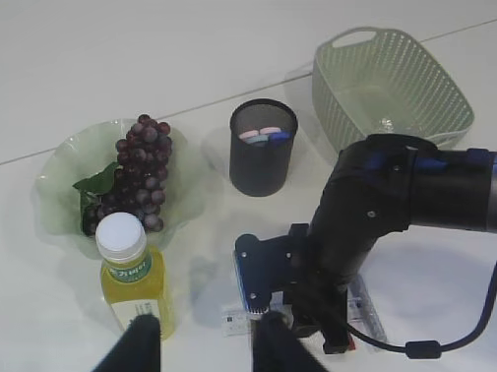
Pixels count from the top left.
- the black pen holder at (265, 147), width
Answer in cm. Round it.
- ~7 cm
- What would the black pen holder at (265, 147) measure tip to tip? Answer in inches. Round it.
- ~5 in
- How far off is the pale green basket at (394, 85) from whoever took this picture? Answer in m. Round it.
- ~0.74 m
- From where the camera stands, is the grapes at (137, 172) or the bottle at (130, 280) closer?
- The bottle
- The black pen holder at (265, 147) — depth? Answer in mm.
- ~569 mm
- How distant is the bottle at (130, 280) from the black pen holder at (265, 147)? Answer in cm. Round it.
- ~24 cm
